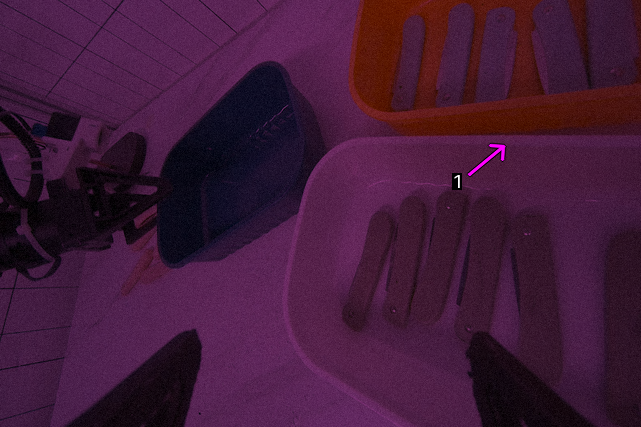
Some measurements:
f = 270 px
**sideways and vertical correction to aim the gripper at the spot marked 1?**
Right: 100 millimetres; up: 37 millimetres.

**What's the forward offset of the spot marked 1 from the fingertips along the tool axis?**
95 millimetres.

